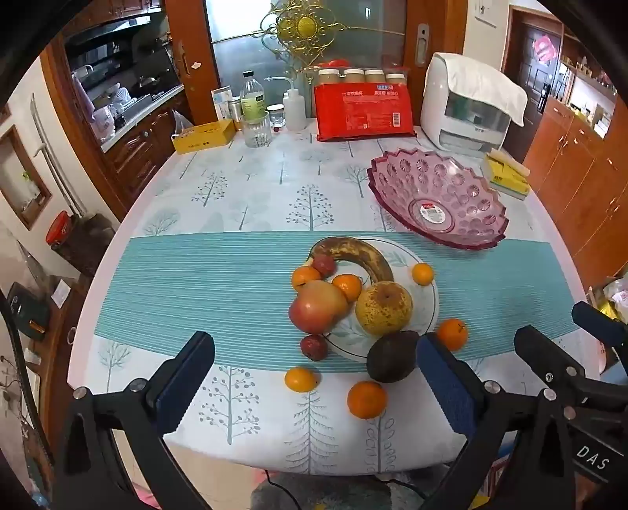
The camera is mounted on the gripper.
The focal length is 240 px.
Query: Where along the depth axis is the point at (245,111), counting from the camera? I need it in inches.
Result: 23.5 inches
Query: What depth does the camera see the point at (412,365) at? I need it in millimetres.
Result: 243 millimetres
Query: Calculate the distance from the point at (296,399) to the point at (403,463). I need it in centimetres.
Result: 16.2 centimetres
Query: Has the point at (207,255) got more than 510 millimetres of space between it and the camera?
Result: no
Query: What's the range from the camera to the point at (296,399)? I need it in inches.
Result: 10.4 inches
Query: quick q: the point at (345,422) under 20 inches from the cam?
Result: yes
